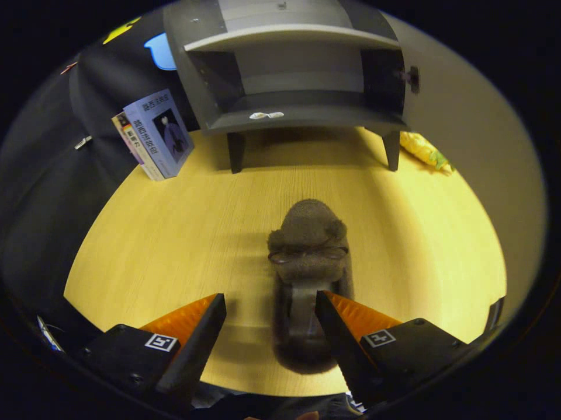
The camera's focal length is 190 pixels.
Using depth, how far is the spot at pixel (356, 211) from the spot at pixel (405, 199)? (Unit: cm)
10.1 cm
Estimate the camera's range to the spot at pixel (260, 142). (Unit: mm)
435 mm
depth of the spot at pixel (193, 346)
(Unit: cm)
6.8 cm
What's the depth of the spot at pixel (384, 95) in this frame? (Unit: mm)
282 mm
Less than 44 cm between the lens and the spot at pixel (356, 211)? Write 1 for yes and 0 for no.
1
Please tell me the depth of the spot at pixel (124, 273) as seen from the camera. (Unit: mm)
237 mm
